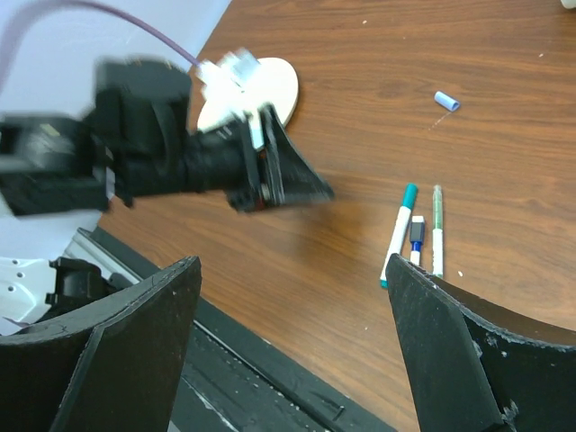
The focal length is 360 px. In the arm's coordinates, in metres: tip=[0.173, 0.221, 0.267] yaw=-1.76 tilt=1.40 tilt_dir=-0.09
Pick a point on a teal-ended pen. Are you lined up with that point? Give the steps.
Teal-ended pen: at (402, 220)
Spot straight below the gripper: (421, 347)
Gap right in the image ≈ 0.003 m
Gap up in the image ≈ 0.133 m
Image right, in the arm's axes = (cos(yaw), sin(yaw)) = (cos(-1.76), sin(-1.76)) = (-0.188, -0.982)
Image up, in the arm's axes = (-sin(yaw), cos(yaw)) = (0.982, -0.188)
Move = gap right × image right + gap up × image up = 0.003 × (-0.188, -0.982) + 0.133 × (0.982, -0.188) = (0.130, -0.028) m
New position = tip + move = (0.173, 0.221) + (0.130, -0.028) = (0.303, 0.193) m
Length of the move = √(0.130² + (-0.028)²) = 0.133 m
Lined up (within 0.02 m)? 0.133 ≥ 0.02, so no
